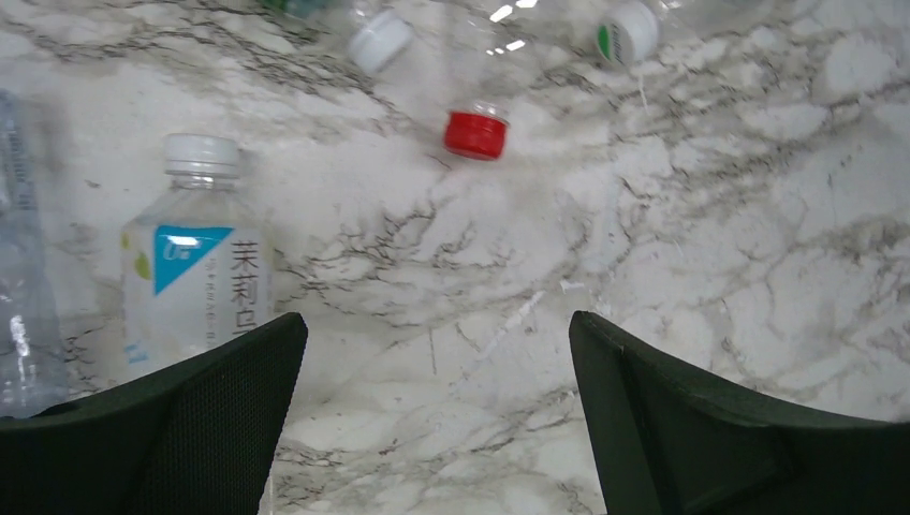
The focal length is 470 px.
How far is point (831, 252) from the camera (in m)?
0.365
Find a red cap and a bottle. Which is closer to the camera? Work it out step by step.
Red cap: pixel (475, 131), depth ≈ 23.2 cm
Bottle: pixel (197, 252), depth ≈ 19.2 cm
Comparison: 19.2 < 23.2
Closer to the camera: bottle
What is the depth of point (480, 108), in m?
0.276
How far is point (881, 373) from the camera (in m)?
0.400
